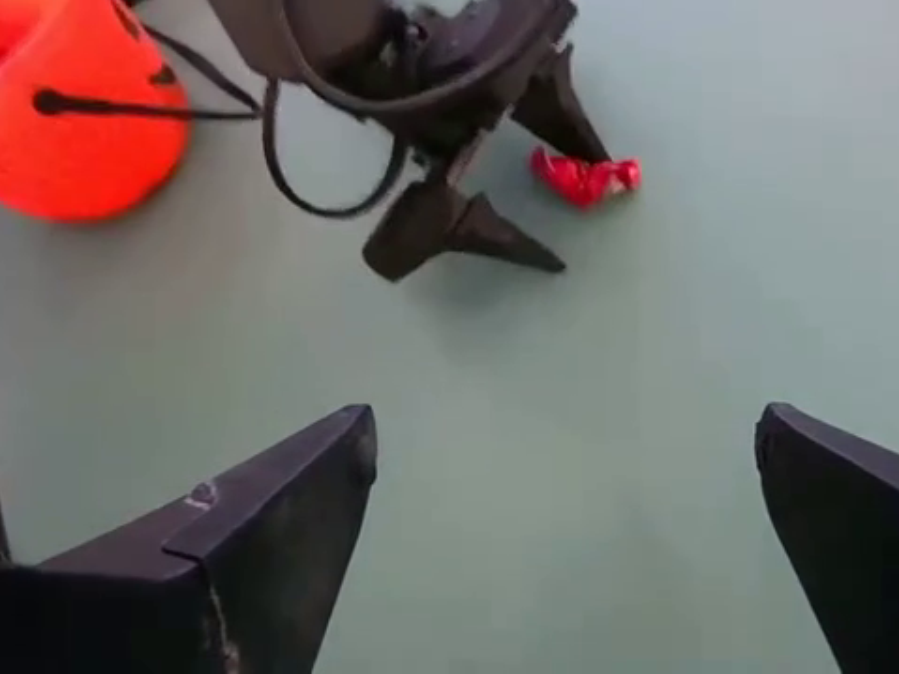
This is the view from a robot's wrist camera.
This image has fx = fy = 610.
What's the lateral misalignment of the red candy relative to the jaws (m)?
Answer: right 0.03m
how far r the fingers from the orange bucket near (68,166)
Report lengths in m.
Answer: 0.43m
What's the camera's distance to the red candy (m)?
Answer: 0.37m
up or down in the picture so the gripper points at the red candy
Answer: up
